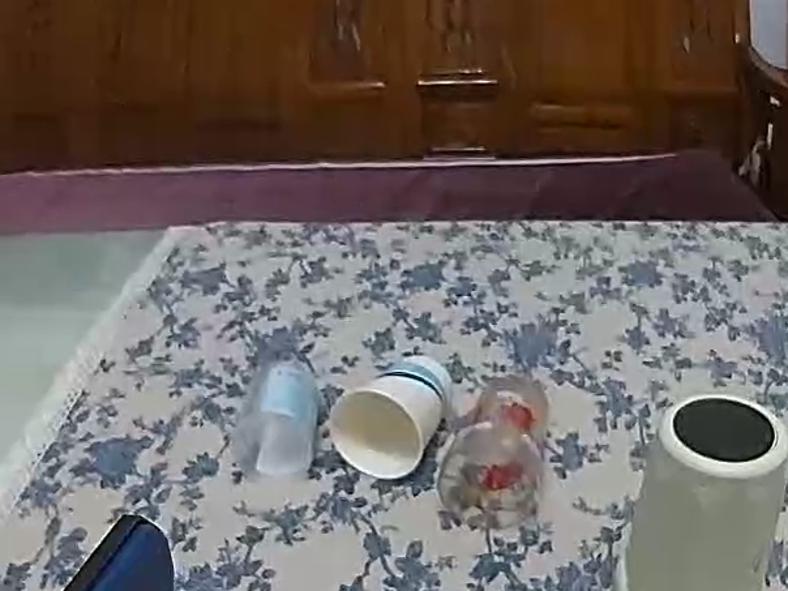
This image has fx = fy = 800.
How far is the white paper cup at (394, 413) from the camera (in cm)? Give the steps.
Real size ~ 6.4 cm
Opposite edges: (351, 389), (432, 435)
Size in pixels = sqrt((432 - 351)**2 + (435 - 389)**2) = 93 px
Depth = focal length * real size / size in pixels = 800 * 6.4 / 93 = 55.1 cm
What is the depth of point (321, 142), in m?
1.578
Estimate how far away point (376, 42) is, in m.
1.541
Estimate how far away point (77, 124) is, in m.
1.557
